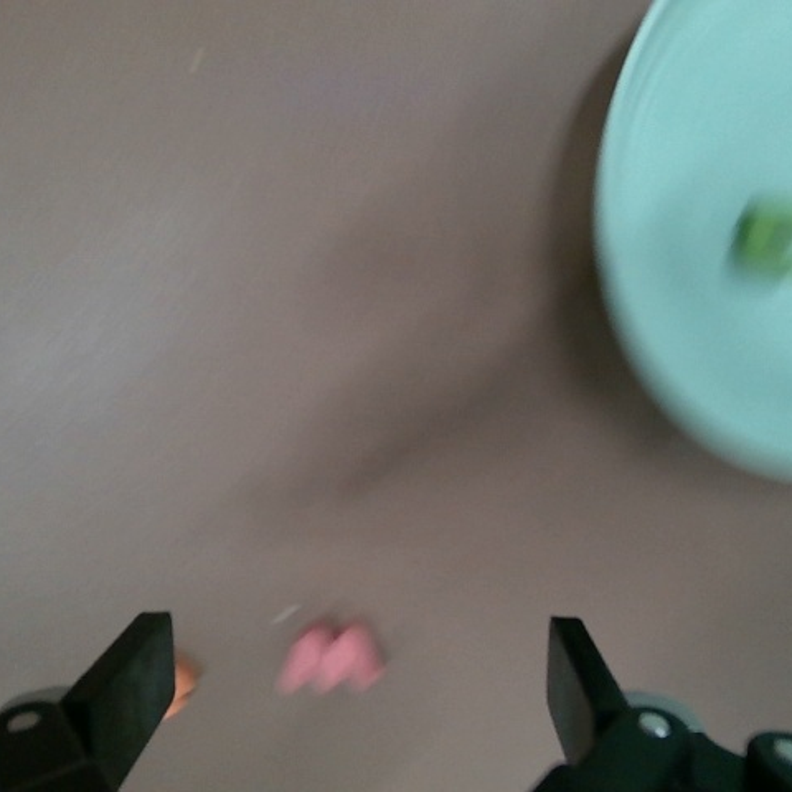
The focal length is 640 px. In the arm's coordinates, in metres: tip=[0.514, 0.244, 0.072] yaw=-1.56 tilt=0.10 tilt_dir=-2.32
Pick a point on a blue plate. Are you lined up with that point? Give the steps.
Blue plate: pixel (769, 99)
Going straight down, the gripper lands at: (362, 518)
Gap right in the picture ≈ 0.144 m
Gap up in the picture ≈ 0.147 m
Picture right, in the arm's axes = (cos(yaw), sin(yaw)) = (cos(-1.56), sin(-1.56)) = (0.011, -1.000)
Picture up, in the arm's axes = (-sin(yaw), cos(yaw)) = (1.000, 0.011)
Move = gap right × picture right + gap up × picture up = 0.144 × (0.011, -1.000) + 0.147 × (1.000, 0.011) = (0.149, -0.142) m
New position = tip + move = (0.514, 0.244) + (0.149, -0.142) = (0.663, 0.102) m
Distance to move = √(0.149² + (-0.142)²) = 0.206 m
Lined up (within 0.02 m)? 0.206 ≥ 0.02, so no
